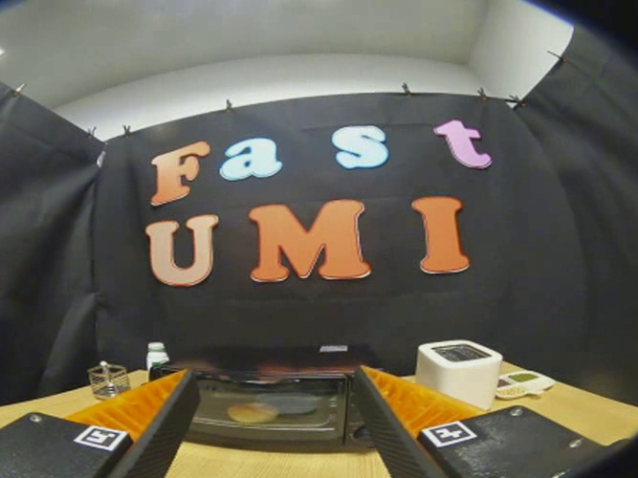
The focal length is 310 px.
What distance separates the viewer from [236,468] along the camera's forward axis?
31.5 centimetres

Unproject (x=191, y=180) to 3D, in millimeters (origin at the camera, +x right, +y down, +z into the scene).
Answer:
(-426, -239, 991)

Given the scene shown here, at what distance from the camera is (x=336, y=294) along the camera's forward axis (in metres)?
0.877

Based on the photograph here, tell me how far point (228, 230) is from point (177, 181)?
29.9 cm

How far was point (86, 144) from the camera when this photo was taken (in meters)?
0.990

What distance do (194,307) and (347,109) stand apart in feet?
2.995

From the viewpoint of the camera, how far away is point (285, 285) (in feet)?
2.934

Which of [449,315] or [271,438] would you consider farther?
[449,315]

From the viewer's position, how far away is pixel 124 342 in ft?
2.971

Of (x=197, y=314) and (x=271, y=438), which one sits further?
(x=197, y=314)

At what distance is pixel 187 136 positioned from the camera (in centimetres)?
103.3

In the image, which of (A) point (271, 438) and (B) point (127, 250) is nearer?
(A) point (271, 438)

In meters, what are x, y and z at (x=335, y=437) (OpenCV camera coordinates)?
(0.033, 0.308, 0.347)

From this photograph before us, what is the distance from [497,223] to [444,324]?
15.75 inches

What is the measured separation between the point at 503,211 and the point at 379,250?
0.453 metres

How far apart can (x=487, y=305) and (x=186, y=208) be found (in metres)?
1.024

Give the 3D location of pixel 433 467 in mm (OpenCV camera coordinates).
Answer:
(36, 70, 59)

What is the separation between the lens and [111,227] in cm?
98.9

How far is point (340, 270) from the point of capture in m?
0.888

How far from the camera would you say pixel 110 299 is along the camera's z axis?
94.0 cm

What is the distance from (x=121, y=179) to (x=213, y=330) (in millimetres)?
756
